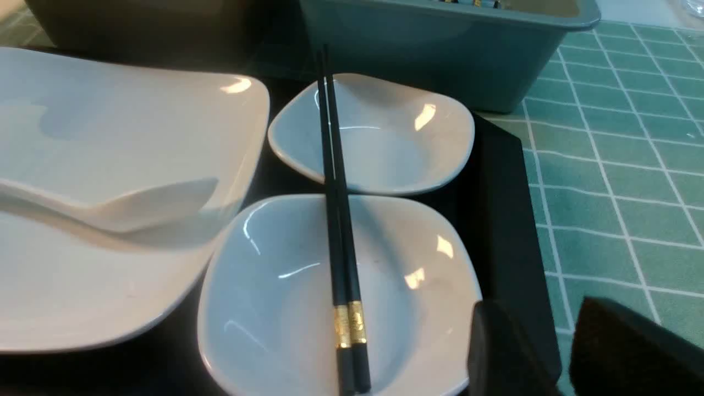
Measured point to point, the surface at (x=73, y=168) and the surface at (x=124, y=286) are 4.1 in apart.
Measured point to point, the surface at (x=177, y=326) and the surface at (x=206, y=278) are 1.3 in apart.
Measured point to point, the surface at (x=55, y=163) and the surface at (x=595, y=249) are 13.2 in apart.
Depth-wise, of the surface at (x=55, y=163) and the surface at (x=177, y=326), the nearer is the surface at (x=177, y=326).
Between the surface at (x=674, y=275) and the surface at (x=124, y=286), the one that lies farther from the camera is the surface at (x=674, y=275).
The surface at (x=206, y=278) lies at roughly 8.9 in from the camera.
